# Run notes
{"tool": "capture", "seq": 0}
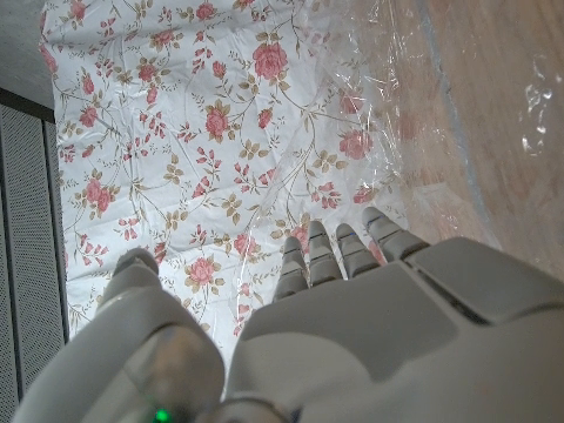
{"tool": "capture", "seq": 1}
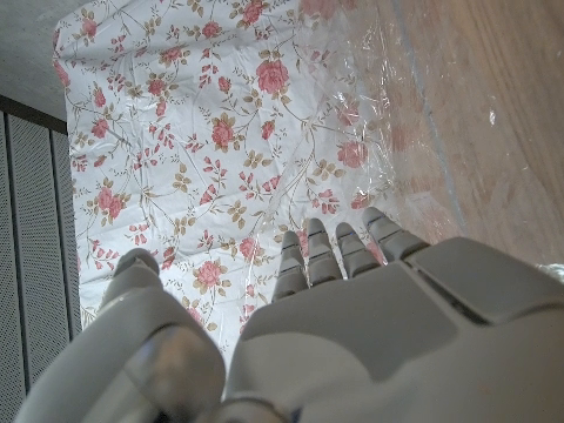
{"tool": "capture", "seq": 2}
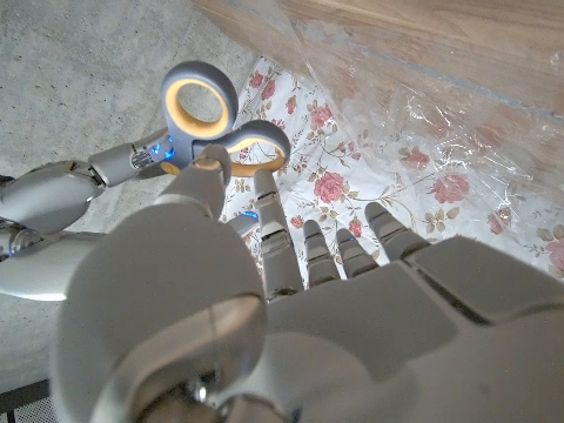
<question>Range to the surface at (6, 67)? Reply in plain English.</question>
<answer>About 0.605 m from the camera.</answer>
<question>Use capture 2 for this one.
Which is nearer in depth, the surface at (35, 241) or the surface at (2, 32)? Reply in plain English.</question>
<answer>The surface at (35, 241) is the nearer one.</answer>
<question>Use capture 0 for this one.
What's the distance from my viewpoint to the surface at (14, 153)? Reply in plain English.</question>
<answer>About 1.264 m from the camera.</answer>
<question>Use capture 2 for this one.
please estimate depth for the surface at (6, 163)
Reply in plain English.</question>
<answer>About 0.689 m.</answer>
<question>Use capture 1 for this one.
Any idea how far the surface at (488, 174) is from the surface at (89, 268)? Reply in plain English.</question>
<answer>About 0.877 m, straight-line.</answer>
